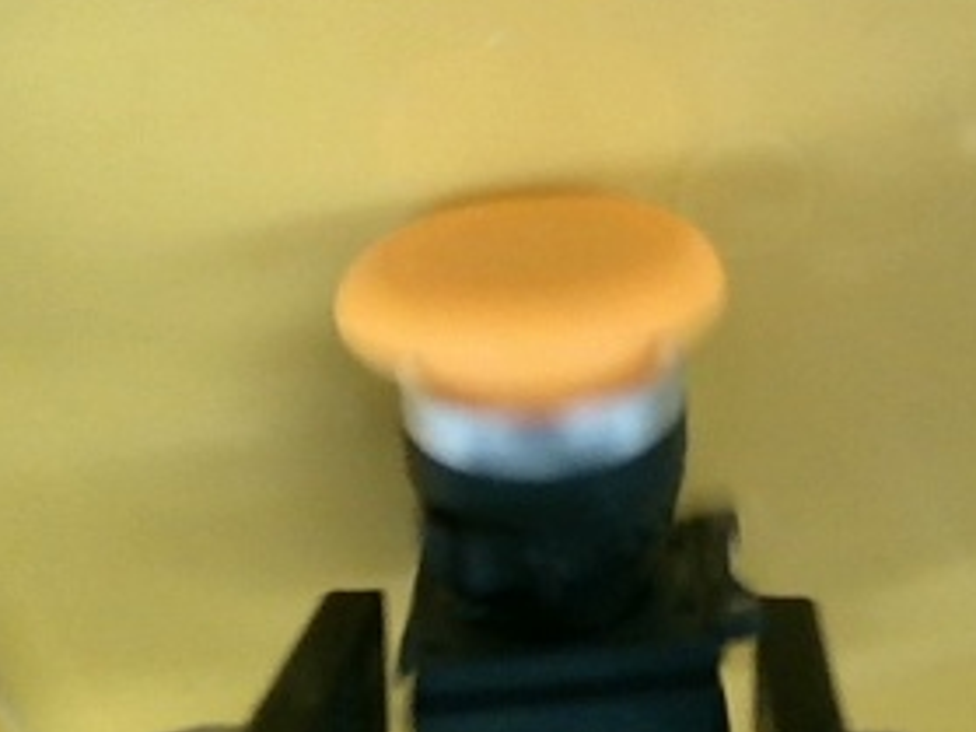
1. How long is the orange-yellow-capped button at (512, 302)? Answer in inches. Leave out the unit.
1.6
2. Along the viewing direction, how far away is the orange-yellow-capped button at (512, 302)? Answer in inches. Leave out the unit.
5.5
